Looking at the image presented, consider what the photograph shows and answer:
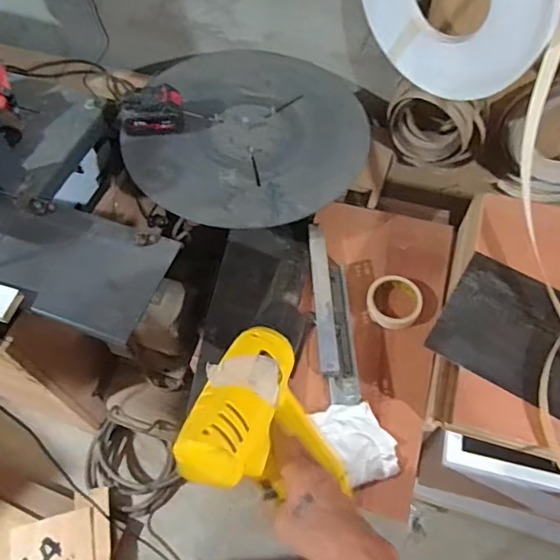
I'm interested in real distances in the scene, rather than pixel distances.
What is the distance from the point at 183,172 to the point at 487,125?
634 mm

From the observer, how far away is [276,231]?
40.09 inches

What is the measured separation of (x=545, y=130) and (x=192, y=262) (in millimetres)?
823

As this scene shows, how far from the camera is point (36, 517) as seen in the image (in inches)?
51.08

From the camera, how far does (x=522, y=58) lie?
2.653ft

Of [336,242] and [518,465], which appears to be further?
[336,242]

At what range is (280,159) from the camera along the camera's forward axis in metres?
0.976

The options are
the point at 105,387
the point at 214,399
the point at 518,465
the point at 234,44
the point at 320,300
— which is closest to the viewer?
the point at 214,399

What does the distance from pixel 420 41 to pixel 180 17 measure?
53.5 cm

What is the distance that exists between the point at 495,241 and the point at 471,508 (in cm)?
83.9

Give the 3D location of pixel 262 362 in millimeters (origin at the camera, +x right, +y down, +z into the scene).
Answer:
(-19, 86, 542)

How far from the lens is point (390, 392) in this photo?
85.2cm

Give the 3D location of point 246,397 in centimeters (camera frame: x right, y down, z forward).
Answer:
(-3.2, 11.4, 50.4)

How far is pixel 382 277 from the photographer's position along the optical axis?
0.946 m

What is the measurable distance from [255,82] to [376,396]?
2.263 feet

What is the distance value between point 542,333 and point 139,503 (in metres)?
1.072

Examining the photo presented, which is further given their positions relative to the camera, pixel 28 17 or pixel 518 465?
pixel 28 17

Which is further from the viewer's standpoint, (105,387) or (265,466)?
(105,387)

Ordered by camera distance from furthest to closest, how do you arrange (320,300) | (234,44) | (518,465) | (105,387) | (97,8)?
(105,387)
(234,44)
(97,8)
(320,300)
(518,465)

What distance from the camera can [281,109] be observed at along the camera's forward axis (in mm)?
1043

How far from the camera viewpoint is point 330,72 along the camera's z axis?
114.9cm

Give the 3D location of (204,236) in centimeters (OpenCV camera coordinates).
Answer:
(-17.8, -10.2, 122.4)

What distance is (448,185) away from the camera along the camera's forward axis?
1258mm
